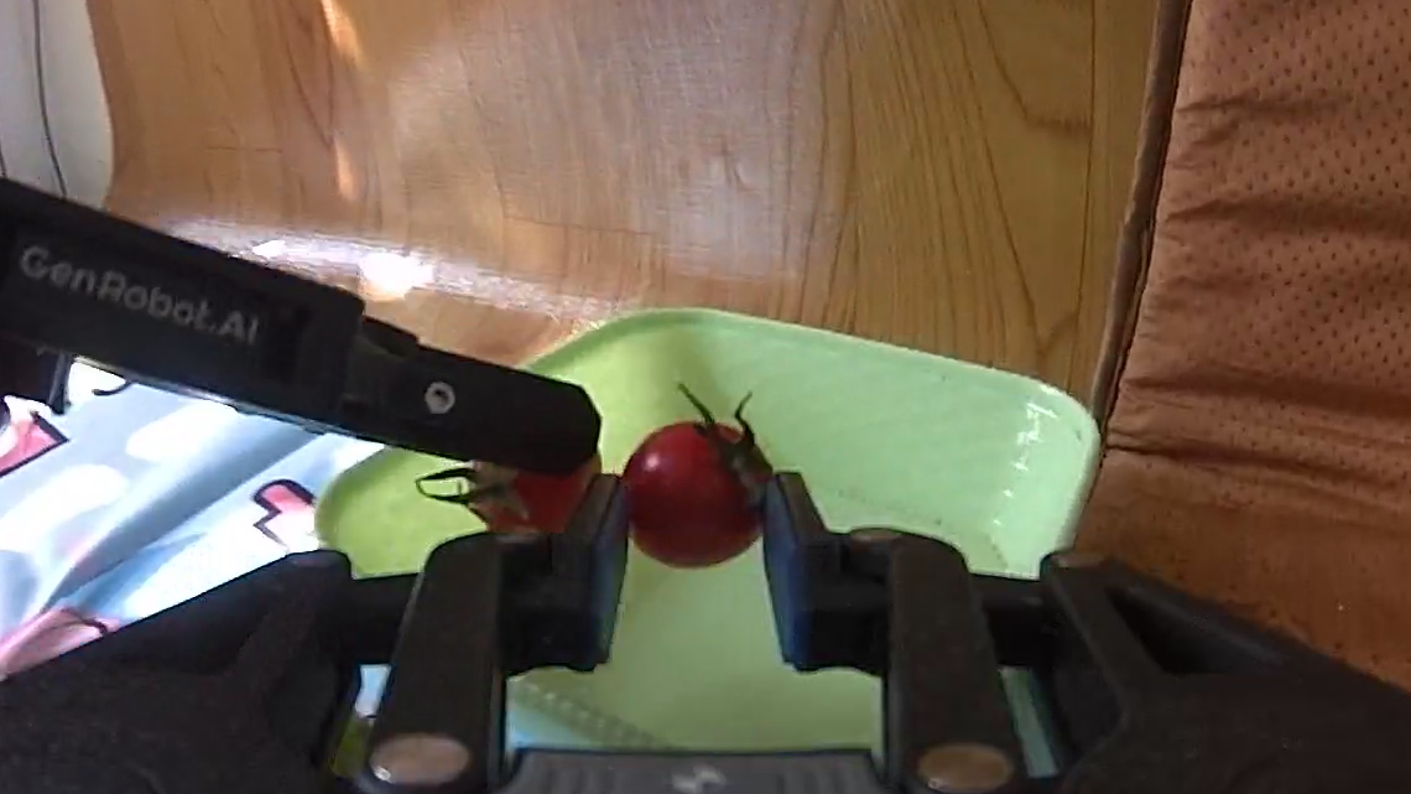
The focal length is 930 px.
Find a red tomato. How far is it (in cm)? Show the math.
Position in the image: (696, 479)
Edges: (678, 566), (709, 411)
Size in pixels = sqrt((709 - 678)**2 + (566 - 411)**2) = 158 px
Actual size ~ 2.6 cm
Depth = focal length * actual size / size in pixels = 930 * 2.6 / 158 = 15.3 cm
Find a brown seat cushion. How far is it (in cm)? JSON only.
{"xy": [1404, 368], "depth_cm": 24.4}
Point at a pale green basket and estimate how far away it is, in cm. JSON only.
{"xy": [977, 457], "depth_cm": 27.4}
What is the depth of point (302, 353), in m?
0.117
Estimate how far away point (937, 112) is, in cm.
32.1
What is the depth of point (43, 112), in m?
0.653
